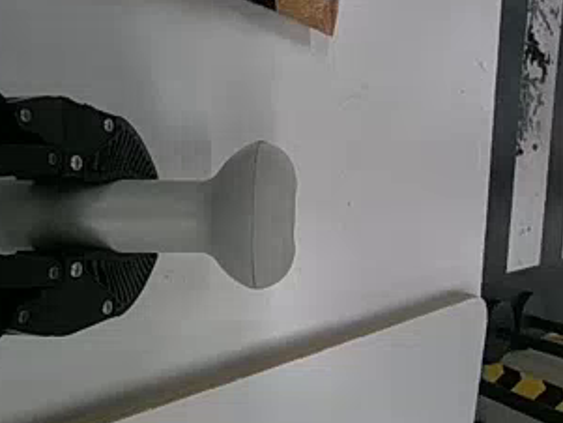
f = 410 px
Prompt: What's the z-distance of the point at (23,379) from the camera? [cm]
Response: 20.6 cm.

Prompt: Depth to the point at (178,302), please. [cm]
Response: 25.1 cm.

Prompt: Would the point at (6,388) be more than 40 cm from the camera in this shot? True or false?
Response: False.

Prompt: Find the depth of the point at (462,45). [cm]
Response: 40.7 cm.

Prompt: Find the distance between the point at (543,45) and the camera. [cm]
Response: 214.0 cm.

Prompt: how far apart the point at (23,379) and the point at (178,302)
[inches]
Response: 3.4 in.

